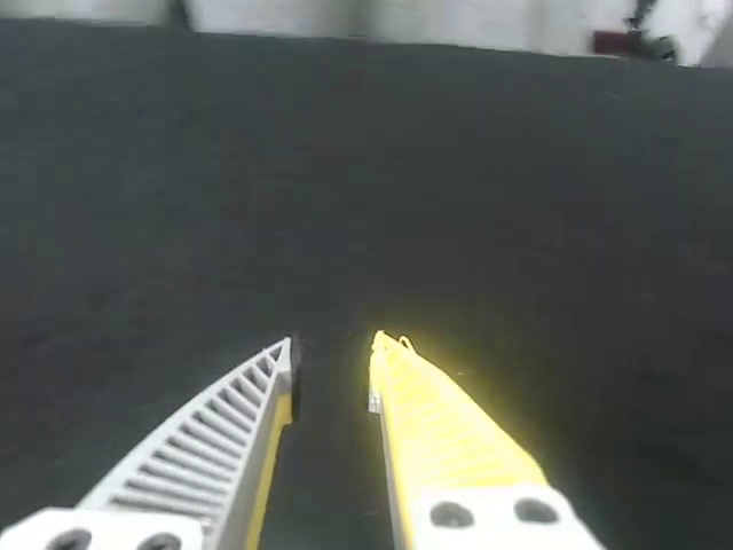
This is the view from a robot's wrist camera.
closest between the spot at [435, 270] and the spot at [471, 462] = The spot at [471, 462].
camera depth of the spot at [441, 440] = 9.2 cm.
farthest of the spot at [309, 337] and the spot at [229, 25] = The spot at [229, 25].
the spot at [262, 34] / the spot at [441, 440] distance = 31.9 cm.
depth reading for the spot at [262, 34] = 34.2 cm.
